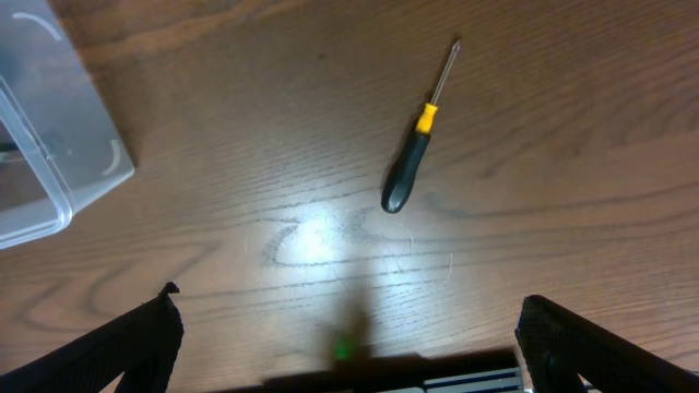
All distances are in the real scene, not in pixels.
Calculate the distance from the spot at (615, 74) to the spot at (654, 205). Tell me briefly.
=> 125 mm
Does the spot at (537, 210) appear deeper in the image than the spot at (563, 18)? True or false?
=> true
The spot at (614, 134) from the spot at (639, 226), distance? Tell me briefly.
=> 93 mm or so.
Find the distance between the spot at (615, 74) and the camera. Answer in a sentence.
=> Its depth is about 272 mm.
